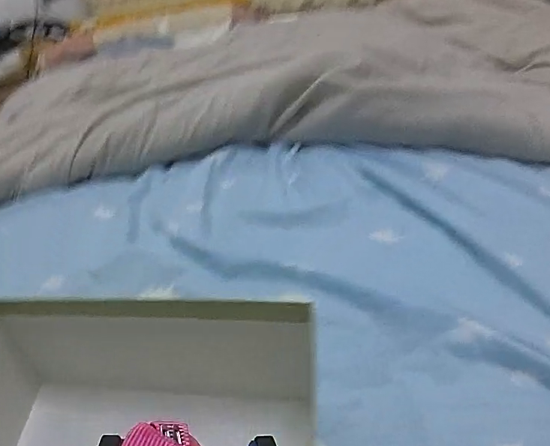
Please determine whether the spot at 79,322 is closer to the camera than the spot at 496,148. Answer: yes
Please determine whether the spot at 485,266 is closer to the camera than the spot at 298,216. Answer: yes
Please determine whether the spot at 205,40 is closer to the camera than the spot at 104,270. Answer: no
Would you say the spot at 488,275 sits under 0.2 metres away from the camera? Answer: no
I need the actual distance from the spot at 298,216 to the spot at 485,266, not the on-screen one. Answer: approximately 0.206 metres
